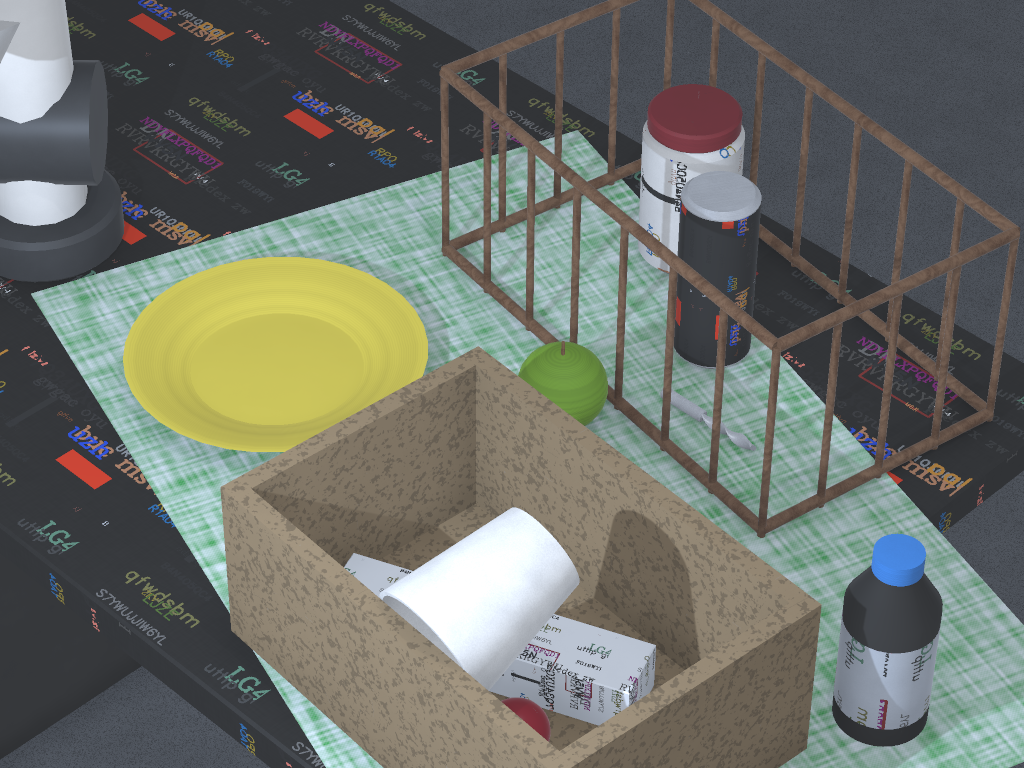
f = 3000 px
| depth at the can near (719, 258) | 1.98 m |
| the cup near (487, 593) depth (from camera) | 1.67 m |
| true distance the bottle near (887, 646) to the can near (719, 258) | 0.35 m |
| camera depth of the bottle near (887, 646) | 1.73 m |
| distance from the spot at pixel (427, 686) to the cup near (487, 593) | 0.06 m |
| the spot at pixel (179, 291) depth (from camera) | 2.08 m |
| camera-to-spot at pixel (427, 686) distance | 1.68 m |
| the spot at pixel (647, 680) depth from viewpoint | 1.79 m |
